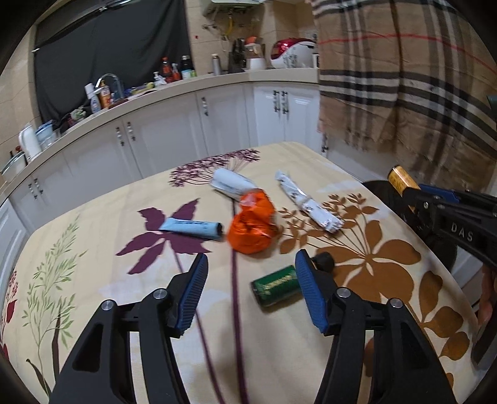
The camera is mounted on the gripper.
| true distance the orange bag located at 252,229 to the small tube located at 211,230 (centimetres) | 5 |
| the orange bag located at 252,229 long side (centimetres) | 6 |
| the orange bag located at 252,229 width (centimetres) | 4 |
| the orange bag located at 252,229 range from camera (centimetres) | 17 |
